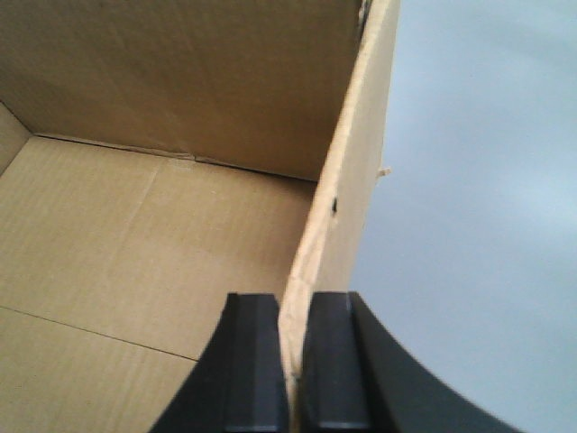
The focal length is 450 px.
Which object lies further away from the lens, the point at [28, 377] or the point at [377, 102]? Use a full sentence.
Given the point at [28, 377] and the point at [377, 102], the farther one from the lens is the point at [28, 377].
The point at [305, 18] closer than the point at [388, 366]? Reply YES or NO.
NO
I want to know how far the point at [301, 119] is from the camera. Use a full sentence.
Along the camera's viewing axis, the point at [301, 119] is 28.8 cm out.
